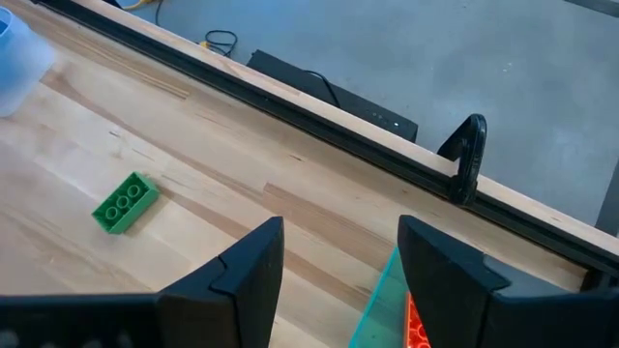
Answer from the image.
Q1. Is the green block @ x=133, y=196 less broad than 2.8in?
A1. yes

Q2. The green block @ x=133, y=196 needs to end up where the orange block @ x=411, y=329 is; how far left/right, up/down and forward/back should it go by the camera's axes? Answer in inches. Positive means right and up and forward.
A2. [11.4, -4.8, -1.8]

